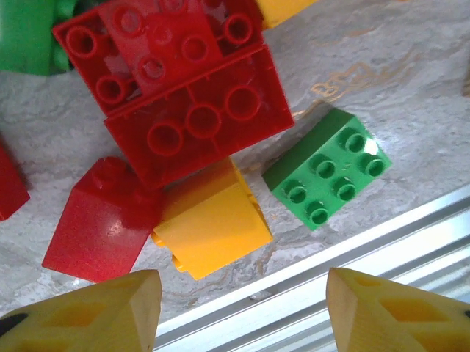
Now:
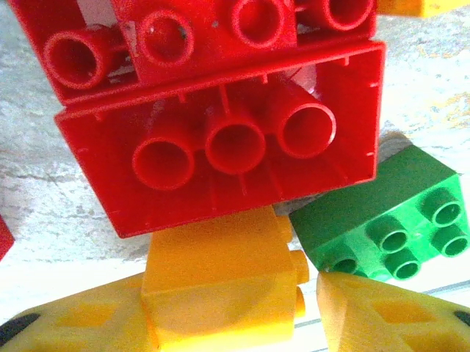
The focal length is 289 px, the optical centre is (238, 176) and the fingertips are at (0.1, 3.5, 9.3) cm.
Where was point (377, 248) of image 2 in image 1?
[317, 177]
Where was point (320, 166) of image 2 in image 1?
[258, 124]
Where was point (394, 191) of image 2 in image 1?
[321, 138]
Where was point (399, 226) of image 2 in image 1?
[326, 159]
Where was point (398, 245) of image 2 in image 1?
[331, 173]
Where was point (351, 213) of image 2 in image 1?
[296, 160]
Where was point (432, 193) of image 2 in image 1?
[342, 132]
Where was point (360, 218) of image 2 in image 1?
[302, 160]
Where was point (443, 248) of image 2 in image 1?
[367, 171]
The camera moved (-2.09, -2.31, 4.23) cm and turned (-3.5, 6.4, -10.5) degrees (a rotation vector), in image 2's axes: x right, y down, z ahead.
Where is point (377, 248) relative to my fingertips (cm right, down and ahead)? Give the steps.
Same point in image 1: (317, 177)
Lens distortion: small
Without the rotation = (317, 177) rotated by (3.5, -6.4, 10.5) degrees = (284, 171)
Parallax in x = 284 − 377 = -93 px
Pixels from centre = 284 − 238 = 46 px
Depth = (focal length × move right − pixels from centre × move ahead) ÷ parallax = (289 × (-2.09) − 46 × 4.23) ÷ (-93) = (-604.01 − 194.58) ÷ (-93) = -798.59 ÷ (-93) = 8.6 cm
Right of the camera = (x − centre x) × depth ÷ focal length = (377 − 238) × 8.6 ÷ 289 = 4.1 cm
Down from the camera = (y − centre y) × depth ÷ focal length = (248 − 176) × 8.6 ÷ 289 = 2.1 cm
Offset = (right, down, depth) − fingertips = (4.1, 2.1, 8.6) − (0.1, 3.5, 9.3) = (4.0, -1.4, -0.7) cm
Between the fingers? maybe
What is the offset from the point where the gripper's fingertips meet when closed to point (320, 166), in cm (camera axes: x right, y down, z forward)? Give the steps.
Same point in image 1: (258, 124)
Lens distortion: small
Without the rotation = (258, 124) rotated by (3.5, -6.4, 10.5) degrees = (237, 107)
Parallax in x = 237 − 320 = -83 px
Pixels from centre = 237 − 238 = -1 px
Depth = (focal length × move right − pixels from centre × move ahead) ÷ parallax = (289 × (-2.09) − (-1) × 4.23) ÷ (-83) = (-604.01 − (-4.23)) ÷ (-83) = -599.78 ÷ (-83) = 7.2 cm
Right of the camera = (x − centre x) × depth ÷ focal length = (320 − 238) × 7.2 ÷ 289 = 2.0 cm
Down from the camera = (y − centre y) × depth ÷ focal length = (166 − 176) × 7.2 ÷ 289 = -0.2 cm
Offset = (right, down, depth) − fingertips = (2.0, -0.2, 7.2) − (0.1, 3.5, 9.3) = (1.9, -3.7, -2.1) cm
Between the fingers? no
